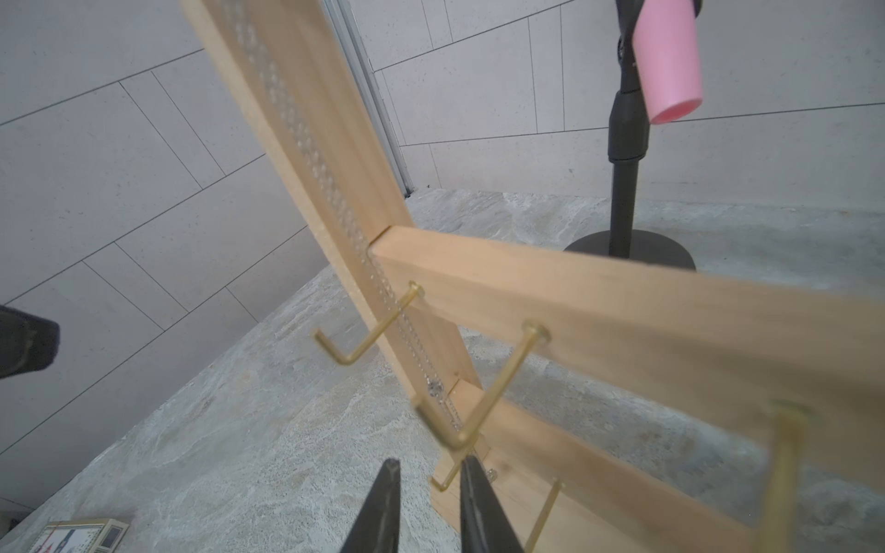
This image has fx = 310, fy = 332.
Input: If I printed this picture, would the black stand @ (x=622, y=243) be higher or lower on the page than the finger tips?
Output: Higher
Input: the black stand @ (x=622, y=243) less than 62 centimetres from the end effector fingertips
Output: Yes
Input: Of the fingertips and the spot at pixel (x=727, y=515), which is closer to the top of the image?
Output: The fingertips
